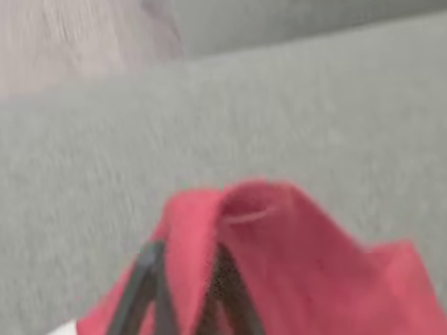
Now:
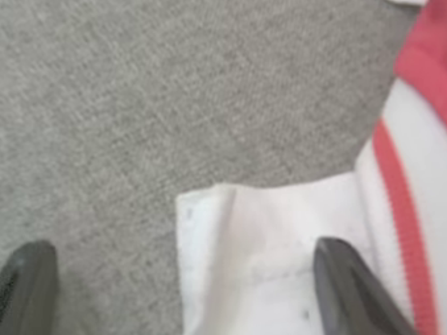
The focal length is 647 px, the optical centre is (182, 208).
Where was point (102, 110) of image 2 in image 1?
out of view
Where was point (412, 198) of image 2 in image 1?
out of view
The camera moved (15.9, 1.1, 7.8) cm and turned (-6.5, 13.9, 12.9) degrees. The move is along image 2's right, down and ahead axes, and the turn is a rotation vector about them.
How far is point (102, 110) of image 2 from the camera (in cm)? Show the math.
Same point in image 1: out of view, so can't triangulate
Estimated depth: about 12.3 cm
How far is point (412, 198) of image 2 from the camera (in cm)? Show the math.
Same point in image 1: out of view, so can't triangulate
Estimated depth: about 10.6 cm
